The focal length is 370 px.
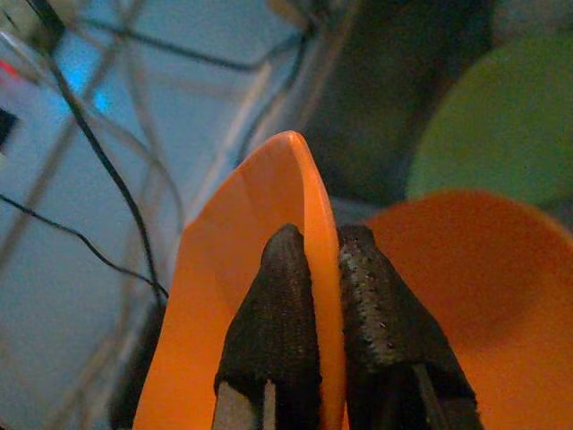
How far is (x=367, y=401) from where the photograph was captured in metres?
0.060

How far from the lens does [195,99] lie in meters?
0.442

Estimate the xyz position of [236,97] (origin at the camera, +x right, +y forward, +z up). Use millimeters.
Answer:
(-69, 465, 160)

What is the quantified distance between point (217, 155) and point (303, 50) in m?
0.177

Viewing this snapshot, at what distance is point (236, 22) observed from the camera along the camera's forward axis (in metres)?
0.447

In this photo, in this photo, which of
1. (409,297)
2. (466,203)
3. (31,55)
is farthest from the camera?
(31,55)

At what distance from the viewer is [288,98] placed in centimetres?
46.8

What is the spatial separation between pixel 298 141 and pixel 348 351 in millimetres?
67

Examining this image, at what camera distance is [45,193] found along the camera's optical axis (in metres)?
0.384

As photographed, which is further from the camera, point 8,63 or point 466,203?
point 8,63

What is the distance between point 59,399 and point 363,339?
51.5 centimetres

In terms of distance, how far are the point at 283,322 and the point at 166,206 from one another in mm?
413

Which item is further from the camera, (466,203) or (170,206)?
(170,206)

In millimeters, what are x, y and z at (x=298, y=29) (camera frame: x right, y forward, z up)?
(11, 470, 253)

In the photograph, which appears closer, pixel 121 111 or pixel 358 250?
pixel 358 250

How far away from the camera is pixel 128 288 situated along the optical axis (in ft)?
1.430

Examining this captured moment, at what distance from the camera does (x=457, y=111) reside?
428 mm

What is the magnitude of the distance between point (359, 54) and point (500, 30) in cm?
16.6

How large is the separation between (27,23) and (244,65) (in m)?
0.237

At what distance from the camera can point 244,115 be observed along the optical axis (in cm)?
47.2

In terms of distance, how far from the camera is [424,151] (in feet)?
1.464

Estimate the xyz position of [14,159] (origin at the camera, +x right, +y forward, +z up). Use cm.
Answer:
(-28.5, 36.8, 6.5)

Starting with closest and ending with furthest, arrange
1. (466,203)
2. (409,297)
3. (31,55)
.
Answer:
(409,297) < (466,203) < (31,55)
